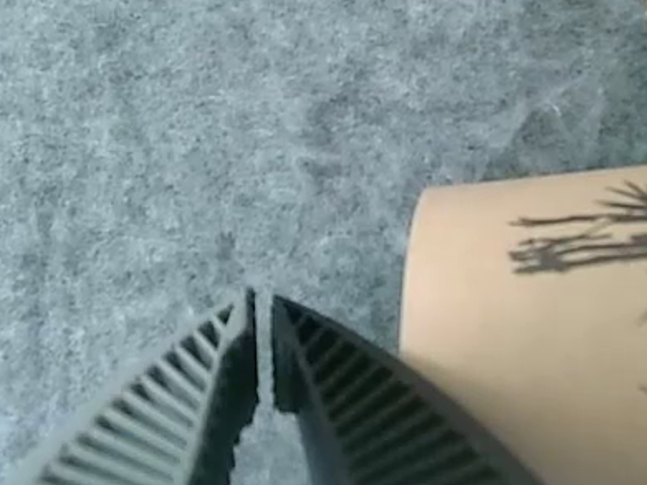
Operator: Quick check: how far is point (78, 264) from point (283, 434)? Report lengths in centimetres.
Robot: 6.2
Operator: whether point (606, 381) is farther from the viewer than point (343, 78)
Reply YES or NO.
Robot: NO
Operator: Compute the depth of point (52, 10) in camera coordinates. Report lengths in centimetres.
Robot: 19.4
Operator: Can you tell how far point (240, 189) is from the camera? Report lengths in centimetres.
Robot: 17.2
